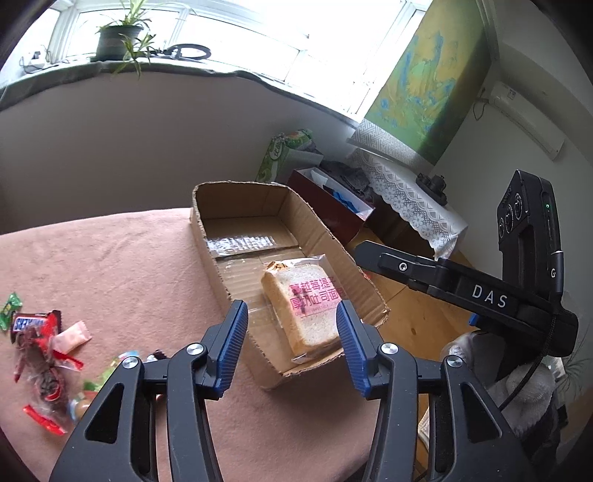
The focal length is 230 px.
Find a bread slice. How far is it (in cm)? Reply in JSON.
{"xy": [303, 297], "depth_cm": 24.3}
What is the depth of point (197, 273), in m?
0.262
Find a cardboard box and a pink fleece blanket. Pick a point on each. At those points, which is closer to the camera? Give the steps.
Cardboard box: pixel (344, 223), depth ~ 75.5 cm
Pink fleece blanket: pixel (130, 275), depth ~ 21.4 cm
Comparison: 21.4 < 75.5
Closer: pink fleece blanket
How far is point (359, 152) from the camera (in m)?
1.116
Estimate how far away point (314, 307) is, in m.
0.241
